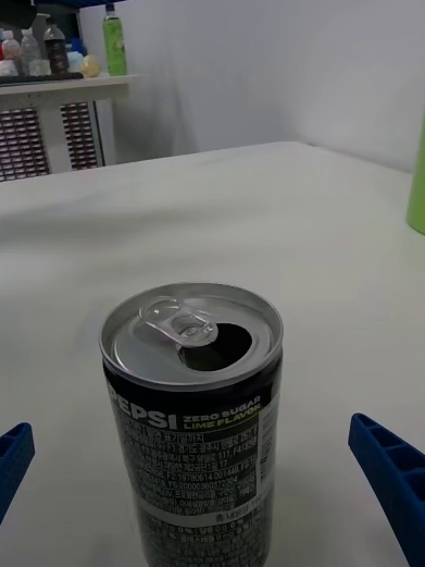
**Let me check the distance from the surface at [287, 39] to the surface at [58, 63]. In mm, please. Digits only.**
1001

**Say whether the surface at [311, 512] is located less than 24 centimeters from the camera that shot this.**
Yes

